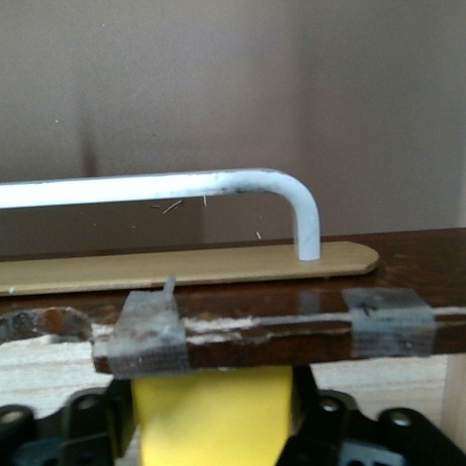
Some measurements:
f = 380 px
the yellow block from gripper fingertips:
40 mm
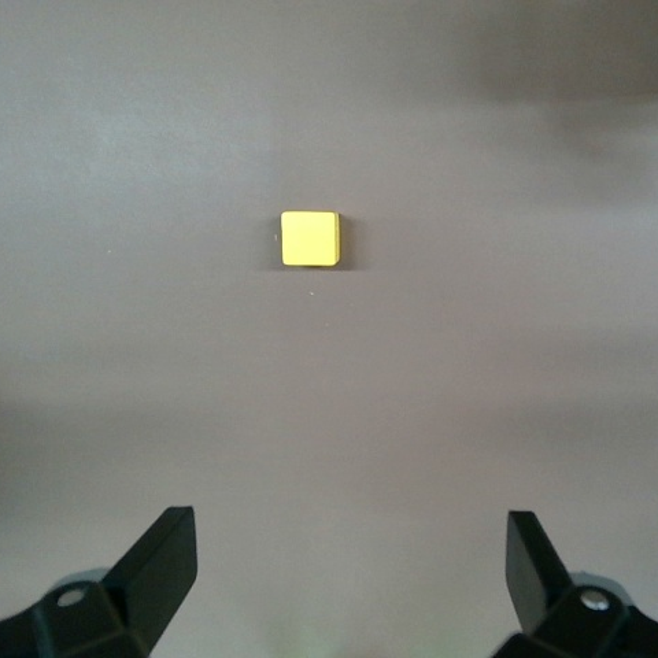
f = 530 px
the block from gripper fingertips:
370 mm
